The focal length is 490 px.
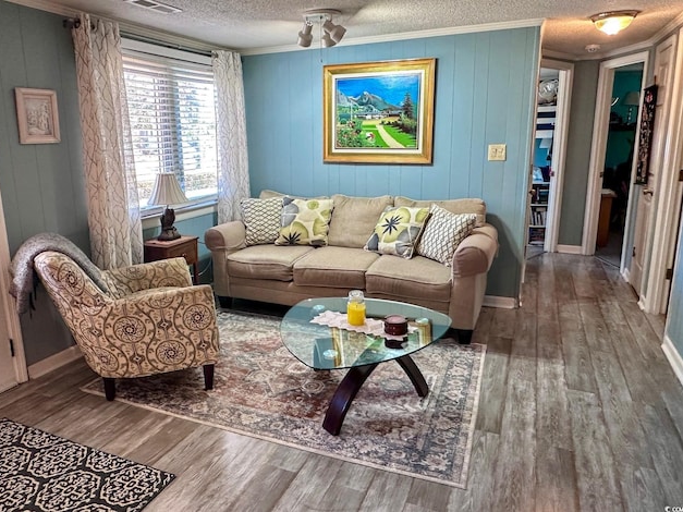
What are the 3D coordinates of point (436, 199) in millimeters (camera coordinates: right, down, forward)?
(810, -479, 4220)

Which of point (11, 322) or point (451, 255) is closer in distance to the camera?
point (11, 322)

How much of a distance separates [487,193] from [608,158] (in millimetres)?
4494

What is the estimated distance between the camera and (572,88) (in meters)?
5.61

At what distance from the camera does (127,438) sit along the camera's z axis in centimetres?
235

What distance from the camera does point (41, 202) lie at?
9.77 ft

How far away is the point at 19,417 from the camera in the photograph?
2.53 metres

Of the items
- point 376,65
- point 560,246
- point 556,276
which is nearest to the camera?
point 376,65

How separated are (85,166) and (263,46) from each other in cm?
206

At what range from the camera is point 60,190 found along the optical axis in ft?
10.1

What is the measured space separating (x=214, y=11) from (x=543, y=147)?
15.6 feet

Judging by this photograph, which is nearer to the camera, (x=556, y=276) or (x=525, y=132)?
(x=525, y=132)

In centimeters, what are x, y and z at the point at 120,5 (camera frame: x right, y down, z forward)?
(-137, -155, 306)

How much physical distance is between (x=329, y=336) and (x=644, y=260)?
311 centimetres

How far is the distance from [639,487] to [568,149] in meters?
4.61

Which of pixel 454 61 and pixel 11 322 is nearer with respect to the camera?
pixel 11 322

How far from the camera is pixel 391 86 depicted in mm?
4149

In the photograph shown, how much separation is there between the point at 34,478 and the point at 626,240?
16.9 ft

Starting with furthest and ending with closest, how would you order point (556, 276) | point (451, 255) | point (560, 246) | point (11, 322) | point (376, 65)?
point (560, 246), point (556, 276), point (376, 65), point (451, 255), point (11, 322)

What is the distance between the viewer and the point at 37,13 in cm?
288

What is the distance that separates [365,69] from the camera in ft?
13.8

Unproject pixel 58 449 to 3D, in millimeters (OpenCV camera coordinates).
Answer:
(-1299, 887, 2262)

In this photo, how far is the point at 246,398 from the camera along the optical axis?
2701mm
